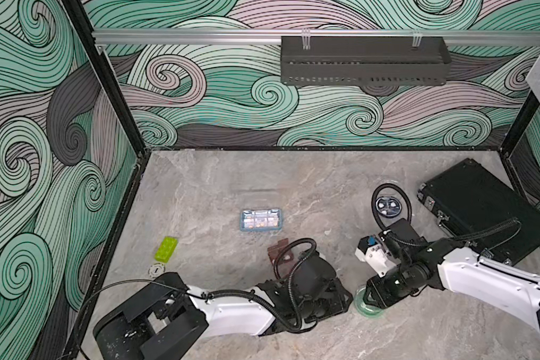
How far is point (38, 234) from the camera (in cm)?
81.8
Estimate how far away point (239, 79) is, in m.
1.099
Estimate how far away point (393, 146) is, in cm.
126.8
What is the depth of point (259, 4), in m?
0.934
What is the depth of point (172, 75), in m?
1.085
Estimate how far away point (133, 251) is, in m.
1.000
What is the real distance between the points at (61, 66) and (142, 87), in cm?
23.6
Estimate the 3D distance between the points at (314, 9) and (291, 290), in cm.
65.2
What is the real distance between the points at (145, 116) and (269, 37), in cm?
48.8
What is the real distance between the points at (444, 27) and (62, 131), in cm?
95.7
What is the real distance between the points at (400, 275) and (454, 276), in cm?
16.6
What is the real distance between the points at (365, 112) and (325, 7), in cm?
36.4
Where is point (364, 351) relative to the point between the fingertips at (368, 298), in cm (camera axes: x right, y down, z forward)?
-1.3, 10.6, -3.2
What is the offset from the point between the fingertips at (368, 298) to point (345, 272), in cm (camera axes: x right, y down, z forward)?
-4.0, -3.5, 10.6
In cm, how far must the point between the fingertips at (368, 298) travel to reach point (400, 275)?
14.5
